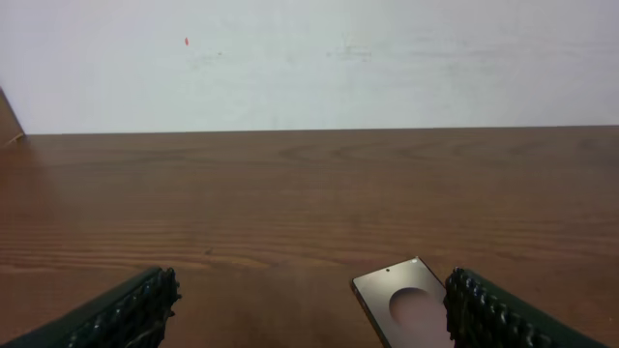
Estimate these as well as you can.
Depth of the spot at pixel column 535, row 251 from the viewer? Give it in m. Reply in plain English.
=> The distance between the camera and the spot at pixel column 535, row 251 comes out to 0.329 m.
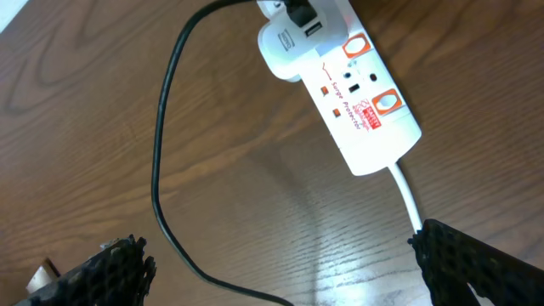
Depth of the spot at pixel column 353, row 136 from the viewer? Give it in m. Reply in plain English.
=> The distance between the camera and the spot at pixel column 353, row 136 comes out to 0.235 m.
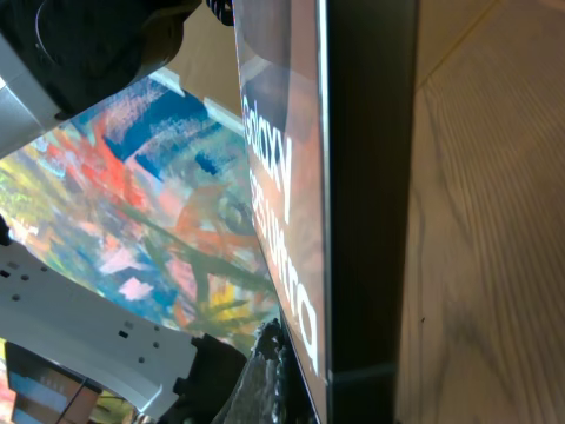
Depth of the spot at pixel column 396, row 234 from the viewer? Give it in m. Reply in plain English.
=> The distance between the camera and the spot at pixel column 396, row 234 comes out to 0.050 m.
